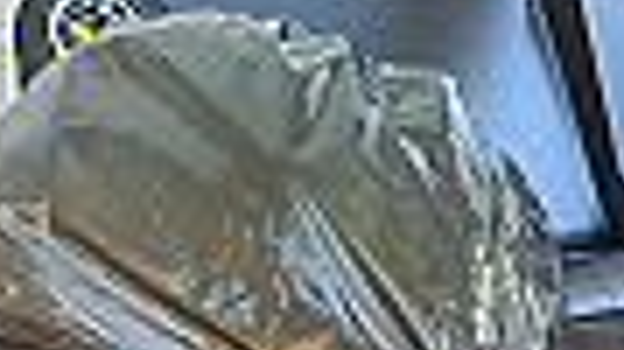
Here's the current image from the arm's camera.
<question>Is the gap between the camera and the point at (431,24) smaller than 10 inches?</question>
<answer>no</answer>
<question>what is distance of the point at (592,248) to the camera
[inches] Number only.</question>
<answer>19.2</answer>
<question>Tell me the distance between the camera and the point at (543,66). [inches] Number only.</question>
<answer>21.1</answer>
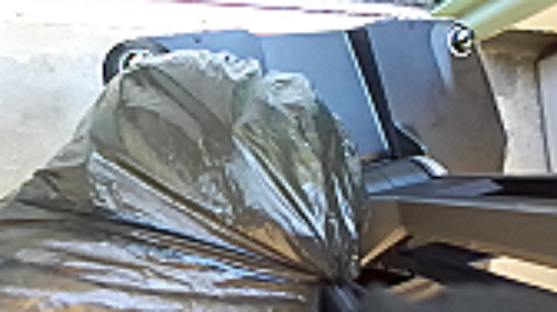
<question>Is the gap between the camera and the point at (217,247) smaller than 2.9 inches?</question>
<answer>no</answer>
<question>what is distance of the black trash bag at (223,157) to the camera
[inches] Number only.</question>
<answer>5.8</answer>
<question>Tell me the distance between the camera and the point at (134,237). [inches] Number only.</question>
<answer>5.3</answer>
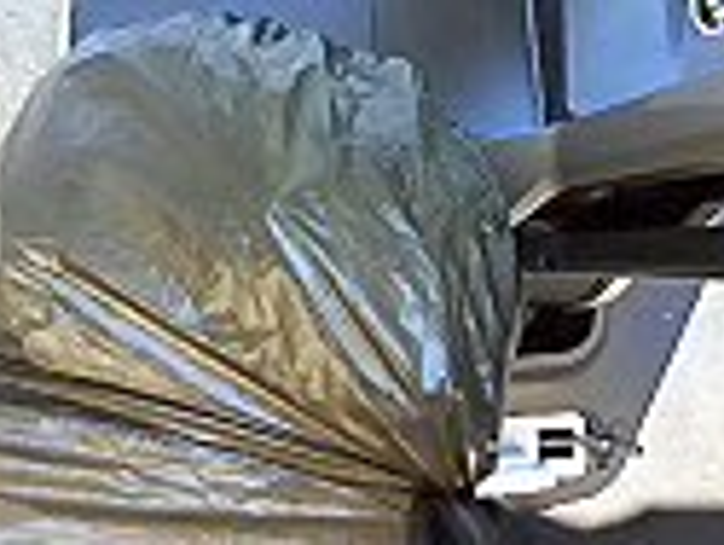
<question>Is the gap between the camera and the gathered trash bag at (257,246) smaller than 2.3 inches?</question>
<answer>no</answer>
<question>what is distance of the point at (570,385) to the camera
[inches] Number only.</question>
<answer>18.7</answer>
<question>Tell me the distance between the camera and the point at (136,449). [inches] Number only.</question>
<answer>4.9</answer>
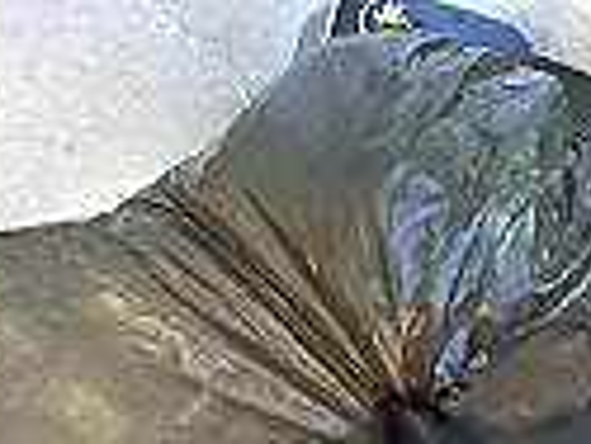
<question>Is the gap between the camera and the point at (531,21) smaller than 40 inches?</question>
<answer>yes</answer>
<question>what is distance of the point at (503,295) to the camera
[inches] Number only.</question>
<answer>4.8</answer>
<question>Tell me the distance between the camera and the point at (508,214). [inches] Number only.</question>
<answer>5.0</answer>
